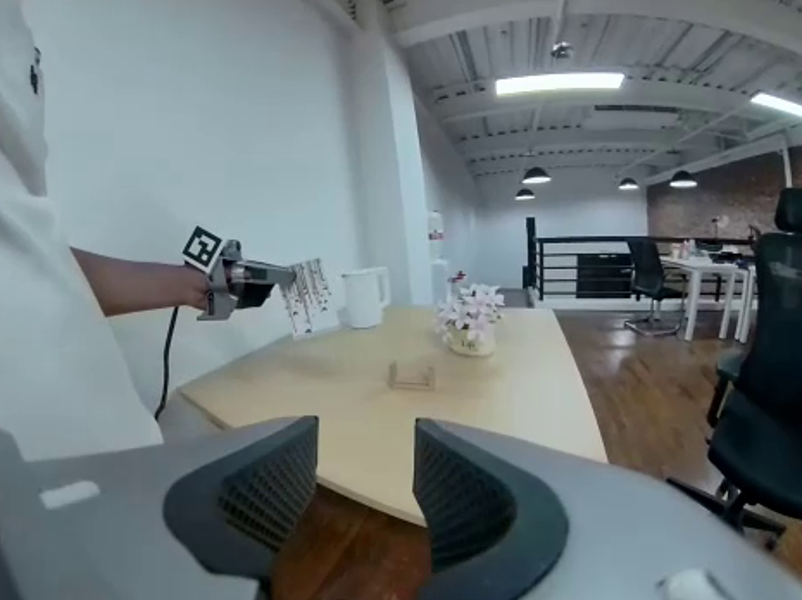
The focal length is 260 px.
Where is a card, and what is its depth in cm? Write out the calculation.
Position in the image: (311, 307)
Edge pixels: (299, 264), (317, 331)
Size in pixels = sqrt((317 - 299)**2 + (331 - 264)**2) = 69 px
True size ~ 12.3 cm
Distance = focal length * true size / size in pixels = 260 * 12.3 / 69 = 46.3 cm
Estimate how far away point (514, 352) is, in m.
0.674
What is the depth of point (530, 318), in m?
0.917
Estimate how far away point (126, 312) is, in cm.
32.8
